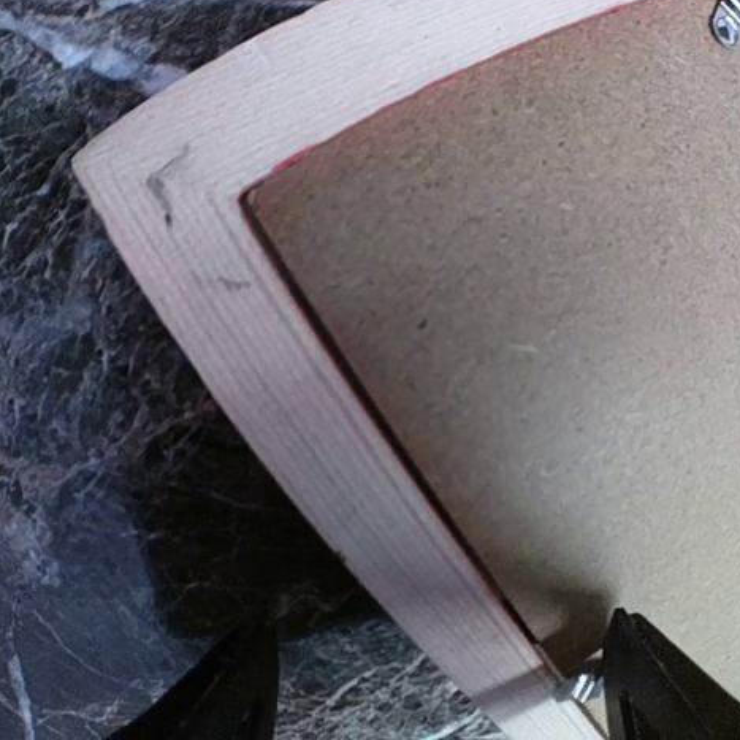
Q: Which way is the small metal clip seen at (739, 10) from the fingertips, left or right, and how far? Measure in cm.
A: 6.0 centimetres to the right
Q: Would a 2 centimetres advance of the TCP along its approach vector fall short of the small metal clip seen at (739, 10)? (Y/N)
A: Y
